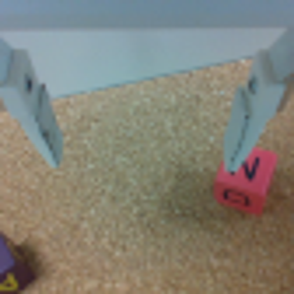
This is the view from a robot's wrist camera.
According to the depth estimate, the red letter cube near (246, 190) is 0.248m from the camera.
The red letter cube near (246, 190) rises 0.036m from the work surface.
